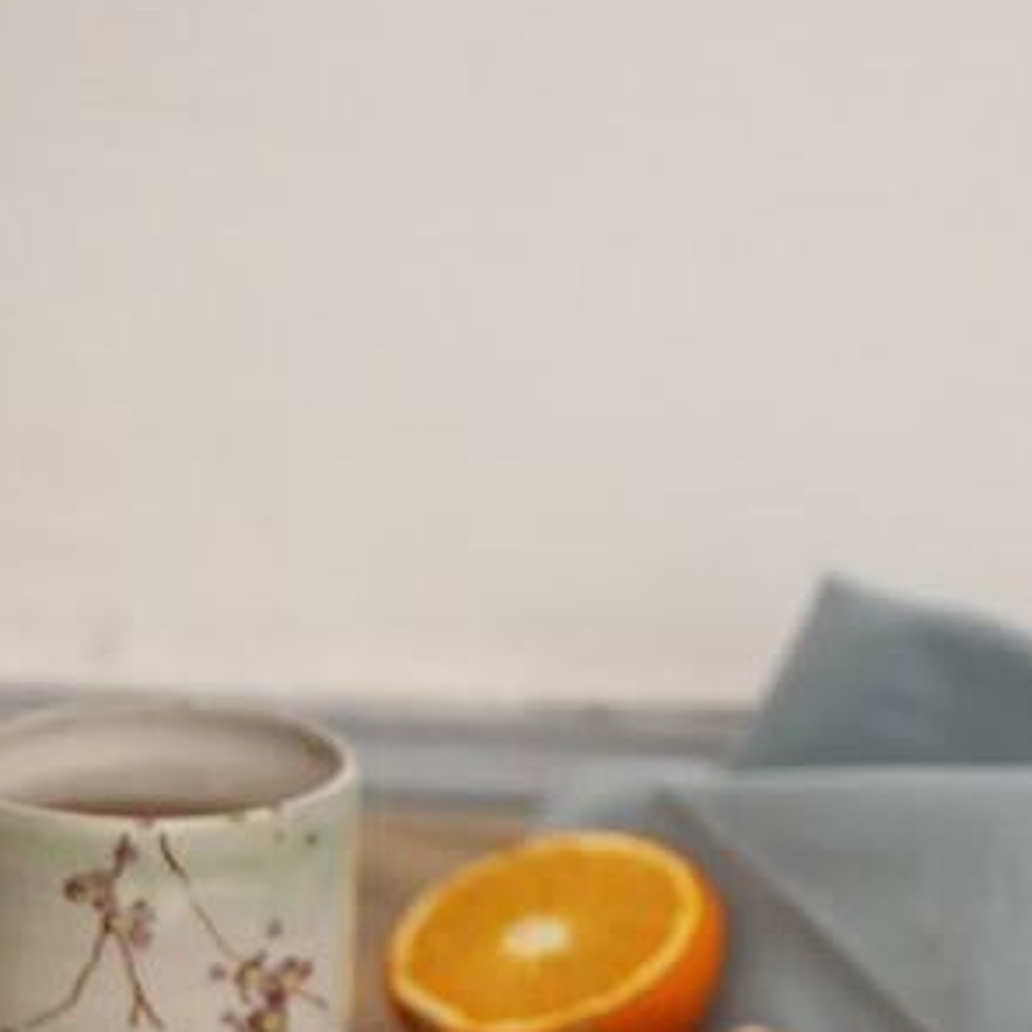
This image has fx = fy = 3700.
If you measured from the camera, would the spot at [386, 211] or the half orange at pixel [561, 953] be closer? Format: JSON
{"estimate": "half orange at pixel [561, 953]"}

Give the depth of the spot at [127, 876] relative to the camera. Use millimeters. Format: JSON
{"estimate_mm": 684}

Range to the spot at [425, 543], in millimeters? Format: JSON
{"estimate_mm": 1018}

